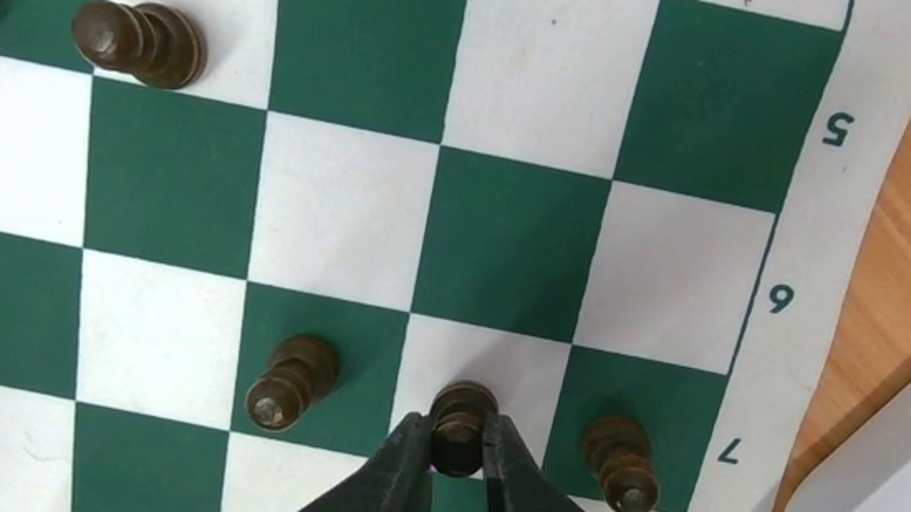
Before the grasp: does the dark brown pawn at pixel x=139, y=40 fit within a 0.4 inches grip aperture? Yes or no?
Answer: No.
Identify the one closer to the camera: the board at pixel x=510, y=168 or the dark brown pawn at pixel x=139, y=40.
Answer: It looks like the dark brown pawn is nearer.
